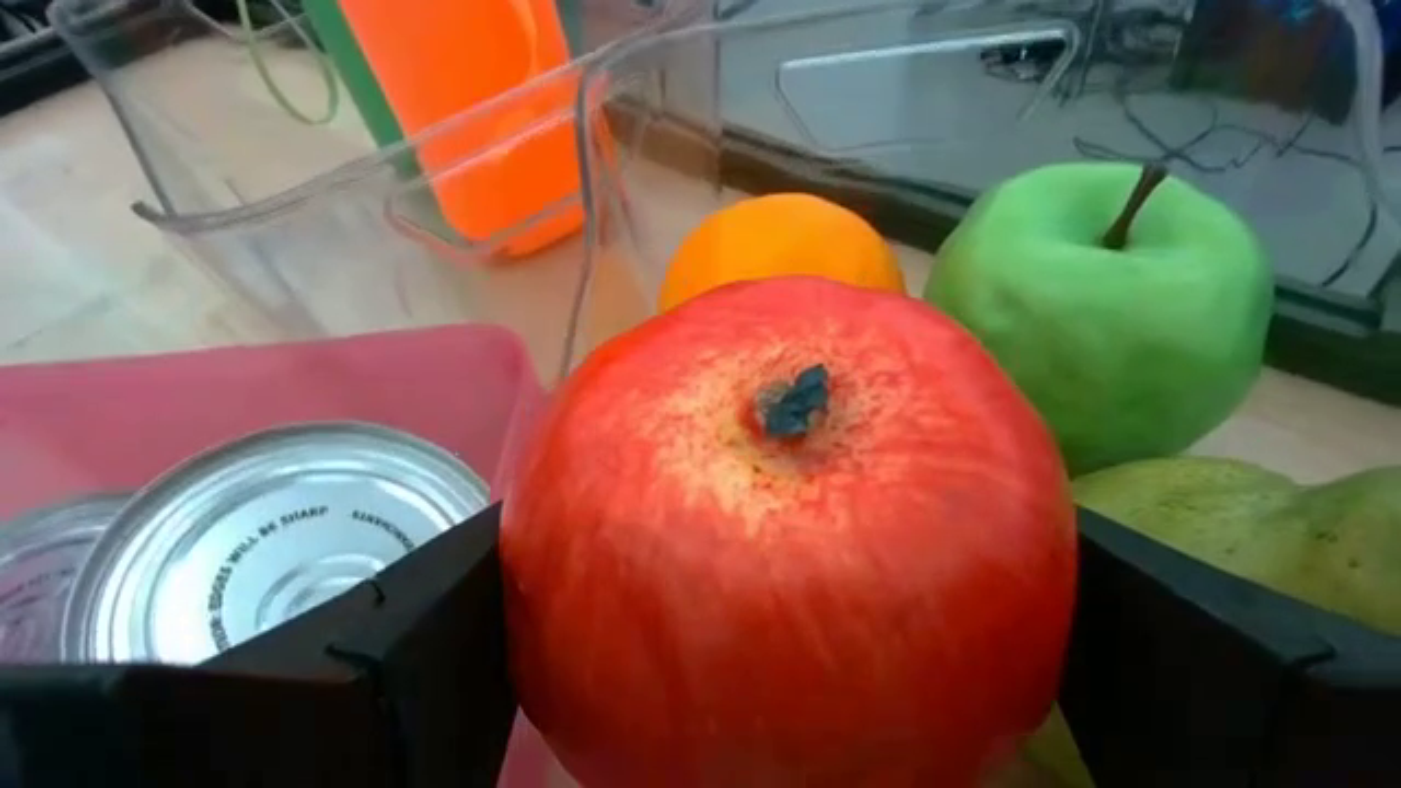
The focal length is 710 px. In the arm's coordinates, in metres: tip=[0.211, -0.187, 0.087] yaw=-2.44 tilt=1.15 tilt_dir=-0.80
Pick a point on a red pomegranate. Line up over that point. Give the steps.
Red pomegranate: pixel (793, 526)
Where the gripper would land: (774, 518)
Gap right in the image ≈ 0.004 m
Gap up in the image ≈ -0.025 m
Image right, in the arm's axes = (cos(yaw), sin(yaw)) = (cos(-2.44), sin(-2.44)) = (-0.764, -0.645)
Image up, in the arm's axes = (-sin(yaw), cos(yaw)) = (0.645, -0.764)
Move = gap right × image right + gap up × image up = 0.004 × (-0.764, -0.645) + (-0.025) × (0.645, -0.764) = (-0.019, 0.017) m
Target = tip + move = (0.211, -0.187) + (-0.019, 0.017) = (0.192, -0.170) m
Distance to move = √((-0.019)² + 0.017²) = 0.025 m
Lined up before the move (within 0.02 m)? 0.025 ≥ 0.02, so no
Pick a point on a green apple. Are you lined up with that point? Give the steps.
Green apple: pixel (1104, 276)
Where the gripper would land: (774, 518)
Gap right in the image ≈ 0.074 m
Gap up in the image ≈ 0.061 m
Image right, in the arm's axes = (cos(yaw), sin(yaw)) = (cos(-2.44), sin(-2.44)) = (-0.764, -0.645)
Image up, in the arm's axes = (-sin(yaw), cos(yaw)) = (0.645, -0.764)
Move = gap right × image right + gap up × image up = 0.074 × (-0.764, -0.645) + 0.061 × (0.645, -0.764) = (-0.017, -0.094) m
Target = tip + move = (0.211, -0.187) + (-0.017, -0.094) = (0.194, -0.281) m
Distance to move = √((-0.017)² + (-0.094)²) = 0.096 m
Lined up (within 0.02 m)? 0.096 ≥ 0.02, so no
